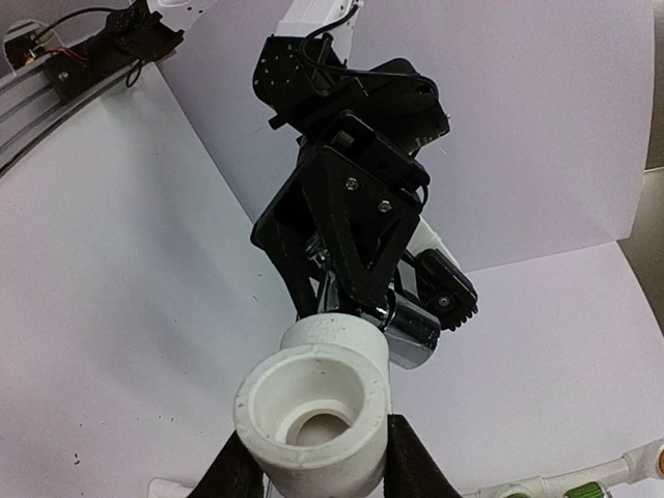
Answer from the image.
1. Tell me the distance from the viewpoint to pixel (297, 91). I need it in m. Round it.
Roughly 0.25 m
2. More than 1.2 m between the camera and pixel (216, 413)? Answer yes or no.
No
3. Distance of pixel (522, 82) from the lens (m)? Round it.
Roughly 0.55 m
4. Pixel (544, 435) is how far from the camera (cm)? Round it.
Roughly 55 cm
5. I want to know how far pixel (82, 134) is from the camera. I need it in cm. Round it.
Roughly 40 cm
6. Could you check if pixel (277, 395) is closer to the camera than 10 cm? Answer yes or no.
Yes
